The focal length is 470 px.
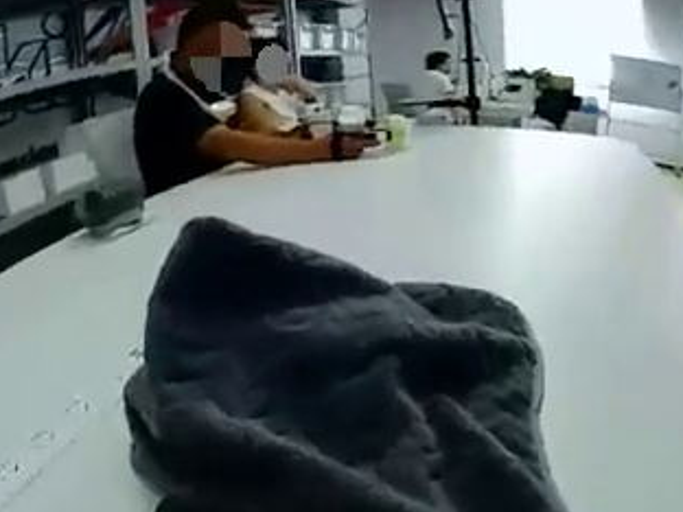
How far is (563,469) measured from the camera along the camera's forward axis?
0.769 ft

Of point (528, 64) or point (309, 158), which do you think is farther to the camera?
point (528, 64)

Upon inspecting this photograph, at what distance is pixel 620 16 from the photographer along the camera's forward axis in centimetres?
434.2

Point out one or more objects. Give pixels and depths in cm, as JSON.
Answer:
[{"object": "grey towel", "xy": [342, 423], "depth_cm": 23.2}, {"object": "broad white table", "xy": [662, 300], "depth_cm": 40.3}]

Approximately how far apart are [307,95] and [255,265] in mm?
2531

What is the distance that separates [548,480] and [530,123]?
328.1cm

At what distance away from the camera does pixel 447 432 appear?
9.76 inches

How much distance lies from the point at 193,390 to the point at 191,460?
36mm

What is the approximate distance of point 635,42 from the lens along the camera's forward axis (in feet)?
14.40

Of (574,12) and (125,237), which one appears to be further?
(574,12)

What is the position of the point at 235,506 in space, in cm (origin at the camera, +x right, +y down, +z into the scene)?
(-5.3, 11.6, 19.2)

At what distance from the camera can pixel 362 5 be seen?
14.869 ft

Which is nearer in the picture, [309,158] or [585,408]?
[585,408]

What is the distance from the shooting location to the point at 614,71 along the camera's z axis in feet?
15.22

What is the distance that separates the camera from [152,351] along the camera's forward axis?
0.772 feet

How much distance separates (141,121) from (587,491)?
55.47 inches

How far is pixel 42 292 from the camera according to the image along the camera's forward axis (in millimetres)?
605

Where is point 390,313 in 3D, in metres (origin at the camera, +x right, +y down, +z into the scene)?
(0.031, 0.036, 0.286)
